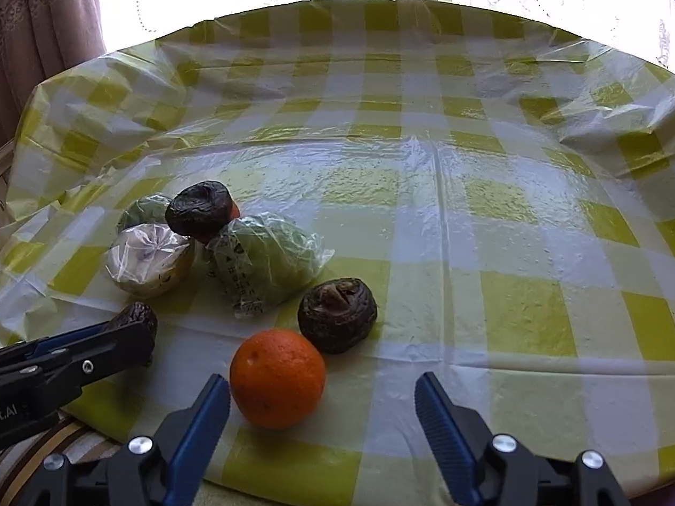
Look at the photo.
**Tell me how wide the orange at <276, 370> is. Reply in plain English.**
In reality, the orange at <276, 370> is 38 millimeters wide.

**Where along the depth axis is the yellow-and-white checked plastic cloth at <536, 202>, counting from the camera? Reply in plain English.**
The camera is separated from the yellow-and-white checked plastic cloth at <536, 202> by 220 millimeters.

**Compute the norm of the vector from the yellow-and-white checked plastic cloth at <536, 202> to the orange at <276, 370>. Reply in plain English.**
The yellow-and-white checked plastic cloth at <536, 202> and the orange at <276, 370> are 242 millimeters apart.

